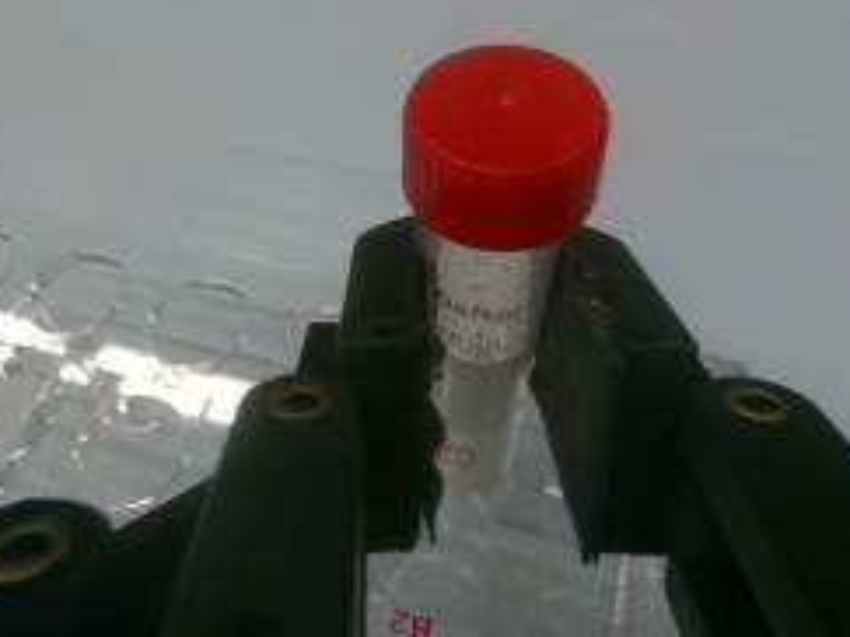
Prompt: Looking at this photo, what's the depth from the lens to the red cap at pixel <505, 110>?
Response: ~6.6 cm

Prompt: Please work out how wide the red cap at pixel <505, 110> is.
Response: ~1.7 cm

